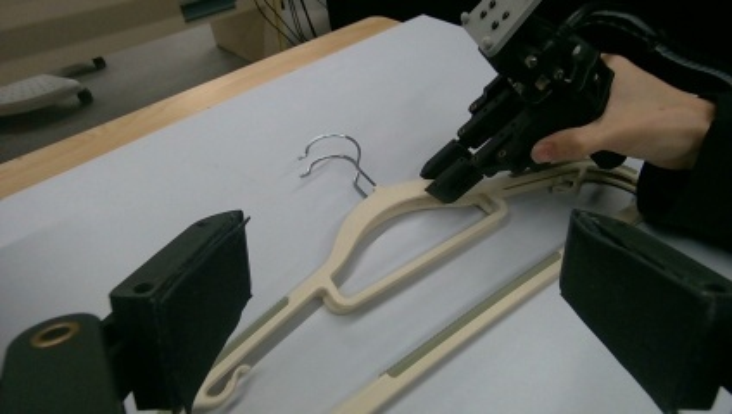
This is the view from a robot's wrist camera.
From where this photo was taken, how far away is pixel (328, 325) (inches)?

9.3 inches, roughly.

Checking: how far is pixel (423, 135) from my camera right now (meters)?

Roughly 0.379 meters.

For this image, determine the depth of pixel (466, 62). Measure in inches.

Roughly 19.3 inches from the viewpoint.

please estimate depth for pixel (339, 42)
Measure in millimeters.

Estimated at 579 millimeters.

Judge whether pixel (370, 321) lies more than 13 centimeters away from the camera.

Yes.

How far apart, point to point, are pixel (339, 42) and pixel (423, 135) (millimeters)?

Somewhere around 289 millimeters.

